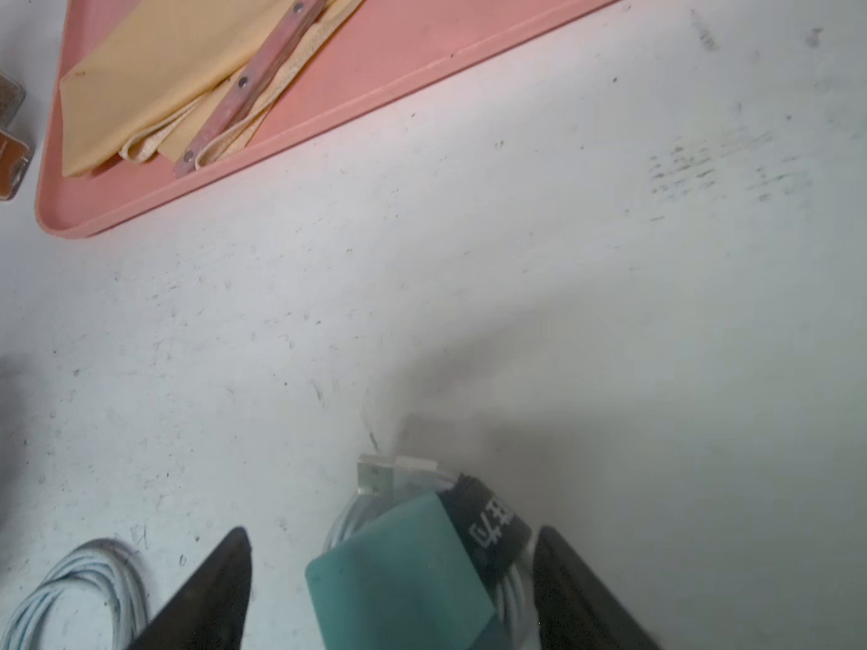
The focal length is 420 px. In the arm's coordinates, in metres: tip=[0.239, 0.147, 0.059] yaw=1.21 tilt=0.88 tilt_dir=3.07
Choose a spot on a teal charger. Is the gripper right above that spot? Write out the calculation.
Teal charger: at (399, 587)
Going straight down, the gripper lands at: (408, 542)
Error right in the picture ≈ -0.002 m
Error up in the picture ≈ -0.009 m
Picture right, in the arm's axes = (cos(yaw), sin(yaw)) = (cos(1.21), sin(1.21)) = (0.353, 0.936)
Picture up, in the arm's axes = (-sin(yaw), cos(yaw)) = (-0.936, 0.353)
Move = error right · picture right + error up · picture up = -0.002 · (0.353, 0.936) + (-0.009) · (-0.936, 0.353) = (0.008, -0.005) m
Goal = tip + move = (0.239, 0.147) + (0.008, -0.005) = (0.247, 0.142) m
Distance to move = √(0.008² + (-0.005)²) = 0.009 m
Lined up (within 0.02 m)? 0.009 < 0.02, so yes
